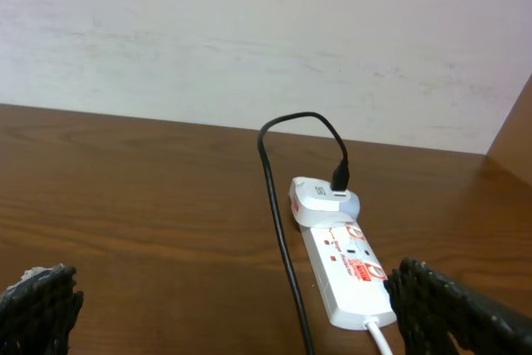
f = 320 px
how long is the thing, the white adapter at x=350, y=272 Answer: 16cm
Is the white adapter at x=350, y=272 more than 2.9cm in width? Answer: yep
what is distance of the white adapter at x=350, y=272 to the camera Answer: 30cm
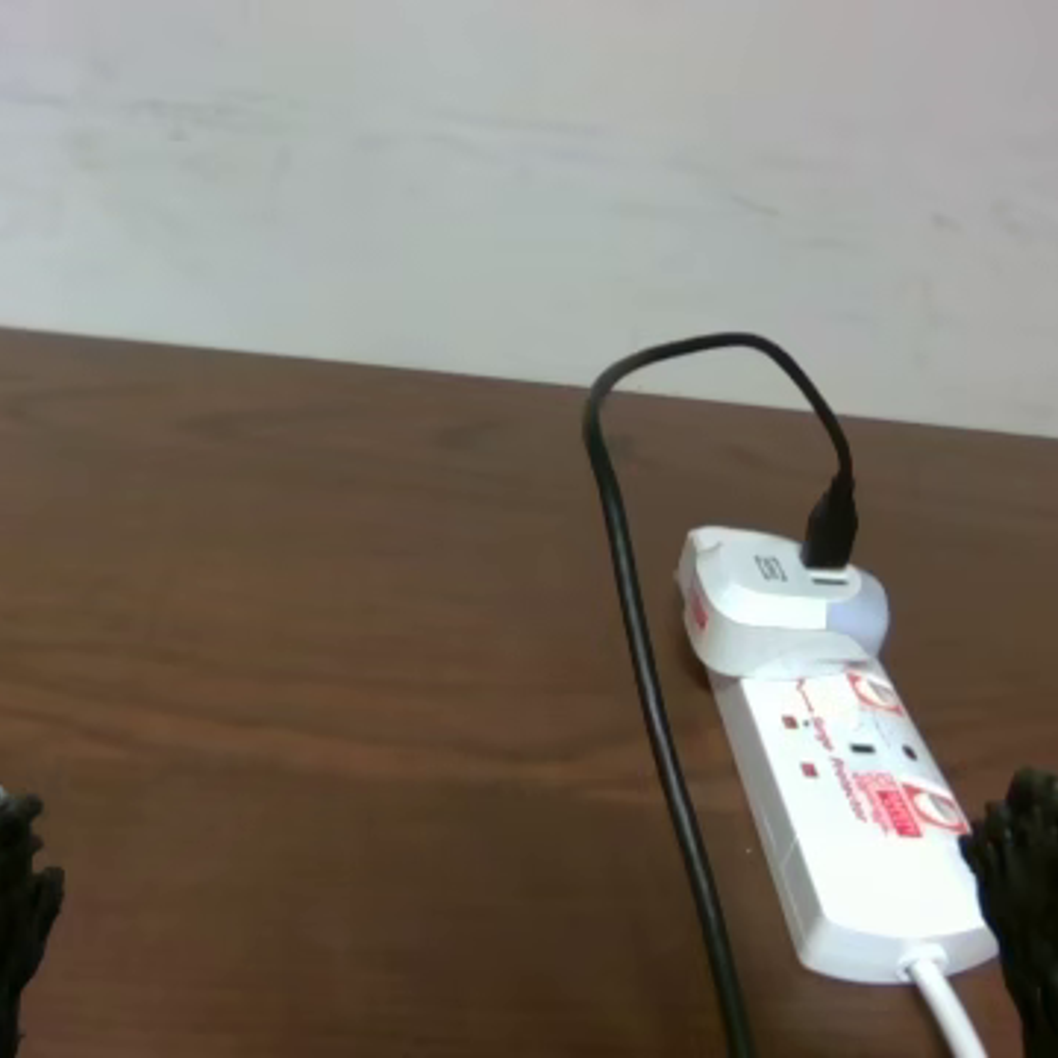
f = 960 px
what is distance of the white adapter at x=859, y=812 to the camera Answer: 30cm
